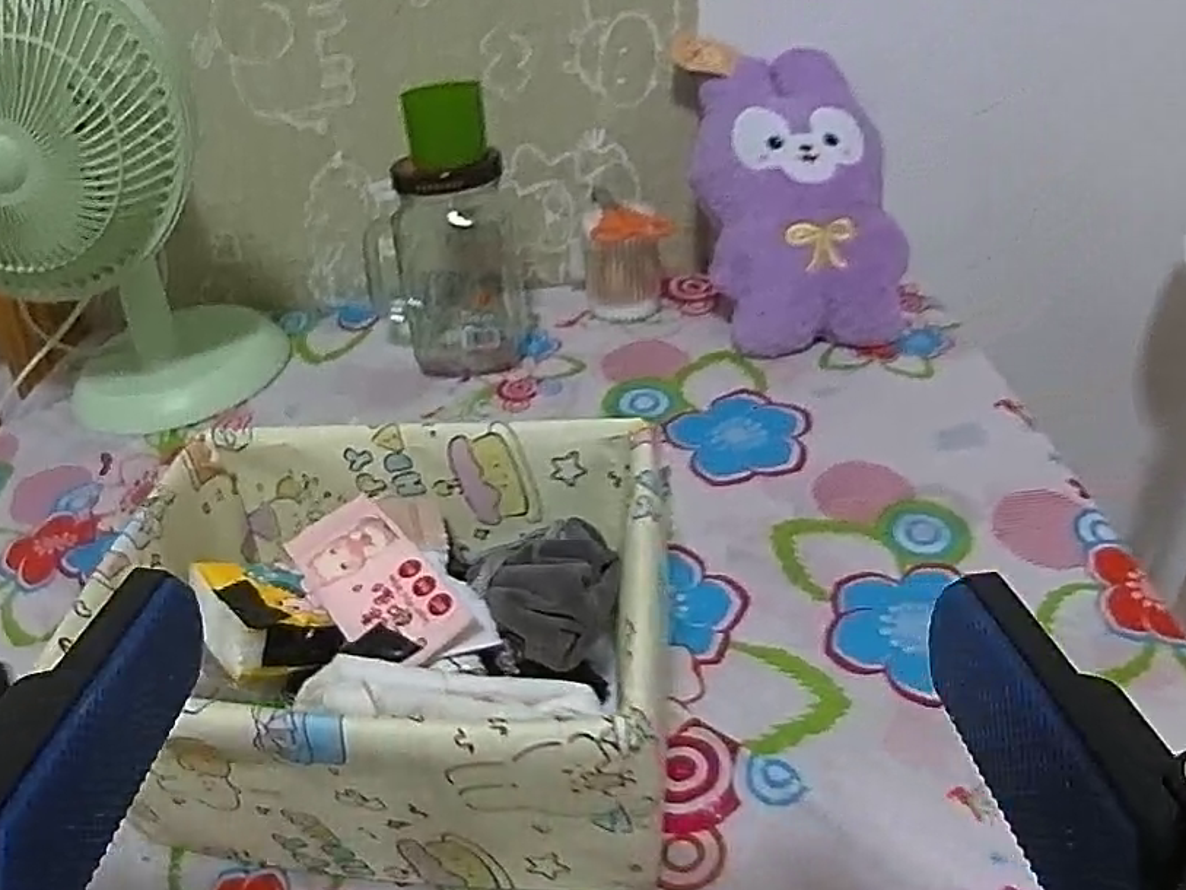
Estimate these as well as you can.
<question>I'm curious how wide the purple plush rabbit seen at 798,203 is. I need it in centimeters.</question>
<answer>13 cm</answer>
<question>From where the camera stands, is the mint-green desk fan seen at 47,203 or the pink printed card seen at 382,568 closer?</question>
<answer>the pink printed card</answer>
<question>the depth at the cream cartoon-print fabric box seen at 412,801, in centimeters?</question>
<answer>23 cm</answer>
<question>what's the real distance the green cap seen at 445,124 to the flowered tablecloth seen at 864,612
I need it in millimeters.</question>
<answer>368 mm</answer>
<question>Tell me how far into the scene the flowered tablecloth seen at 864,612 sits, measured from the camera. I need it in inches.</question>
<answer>14 in</answer>
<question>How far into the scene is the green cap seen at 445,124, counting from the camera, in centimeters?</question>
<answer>54 cm</answer>
